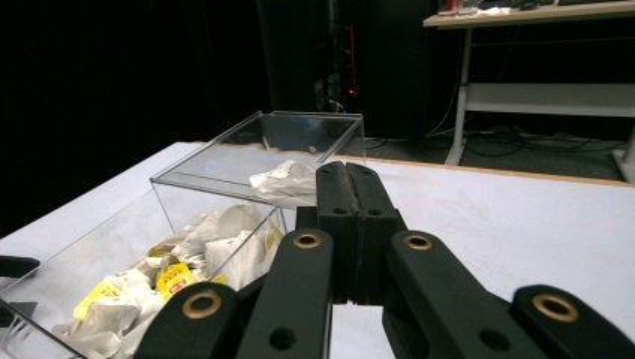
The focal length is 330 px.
the depth at the spot at pixel <189, 147>? (in m) Answer in a sentence.
In this image, the depth of the spot at pixel <189, 147> is roughly 0.69 m.
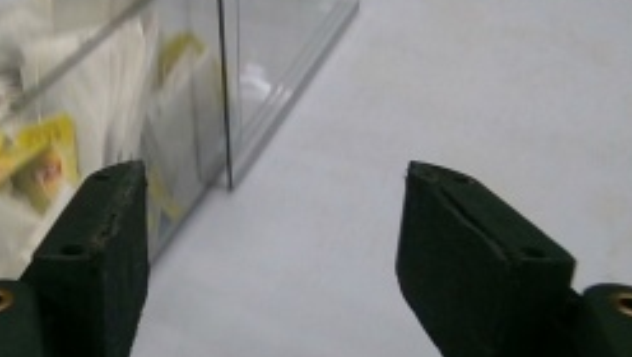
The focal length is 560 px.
the depth at the spot at pixel <146, 49>? (in m) Answer in a sentence.
In this image, the depth of the spot at pixel <146, 49> is roughly 0.17 m.
